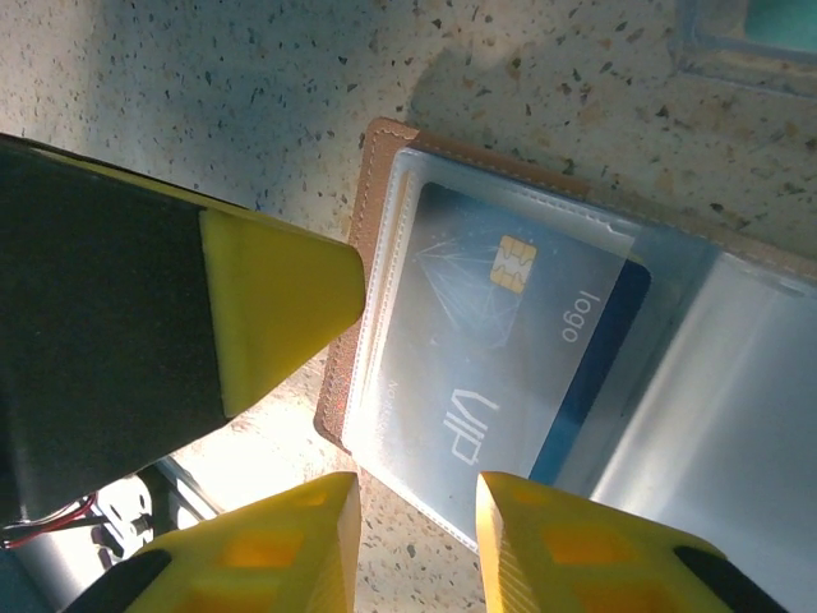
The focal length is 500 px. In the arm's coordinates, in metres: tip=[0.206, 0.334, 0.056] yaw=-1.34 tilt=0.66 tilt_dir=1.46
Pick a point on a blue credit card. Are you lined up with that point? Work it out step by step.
Blue credit card: pixel (515, 313)
Spot straight below the gripper: (499, 428)
Gap right in the picture ≈ 0.003 m
Gap up in the picture ≈ 0.029 m
Picture right, in the arm's axes = (cos(yaw), sin(yaw)) = (cos(-1.34), sin(-1.34)) = (0.229, -0.973)
Picture up, in the arm's axes = (-sin(yaw), cos(yaw)) = (0.973, 0.229)
Move = gap right × picture right + gap up × picture up = 0.003 × (0.229, -0.973) + 0.029 × (0.973, 0.229) = (0.029, 0.004) m
New position = tip + move = (0.206, 0.334) + (0.029, 0.004) = (0.235, 0.338) m
Length of the move = √(0.029² + 0.004²) = 0.029 m
Lined up (within 0.02 m)? 0.029 ≥ 0.02, so no
